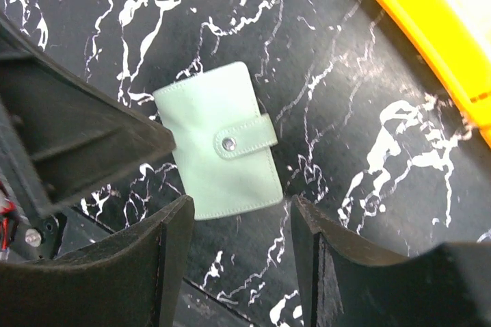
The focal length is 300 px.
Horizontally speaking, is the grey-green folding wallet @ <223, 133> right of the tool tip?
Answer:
No
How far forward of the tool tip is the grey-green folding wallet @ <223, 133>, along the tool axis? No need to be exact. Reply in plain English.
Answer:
The fingertips would draw even with the grey-green folding wallet @ <223, 133> after a forward move of 7 cm.
